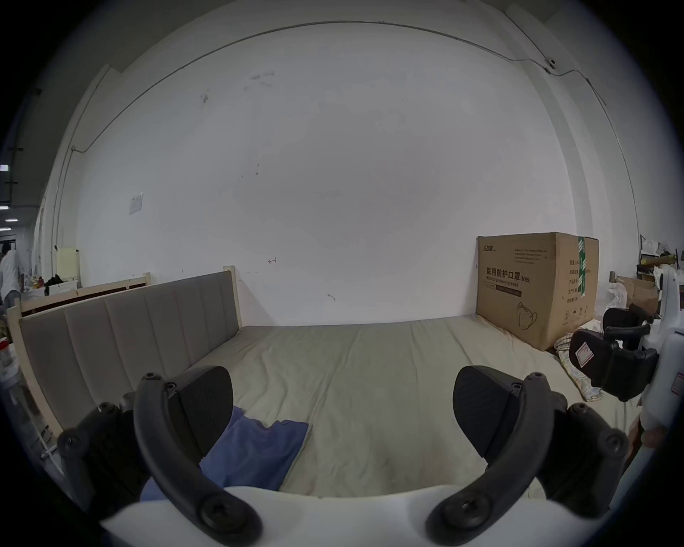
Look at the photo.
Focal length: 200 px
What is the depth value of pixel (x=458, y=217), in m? That's 1.061 meters.
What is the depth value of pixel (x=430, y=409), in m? That's 0.430 meters.
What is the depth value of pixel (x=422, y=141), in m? That's 1.008 meters.
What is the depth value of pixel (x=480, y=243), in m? That's 1.072 meters.
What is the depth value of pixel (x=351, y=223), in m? That's 1.090 meters.
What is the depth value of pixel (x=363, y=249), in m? That's 1.104 meters.
